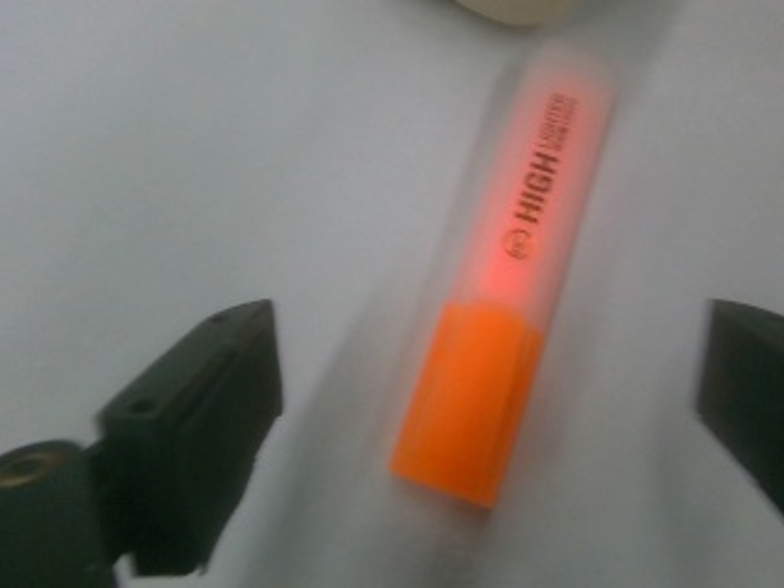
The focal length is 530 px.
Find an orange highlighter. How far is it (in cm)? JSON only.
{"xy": [452, 452], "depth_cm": 11.4}
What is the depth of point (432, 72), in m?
0.153
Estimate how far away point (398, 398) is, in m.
0.128
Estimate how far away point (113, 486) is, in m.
0.060
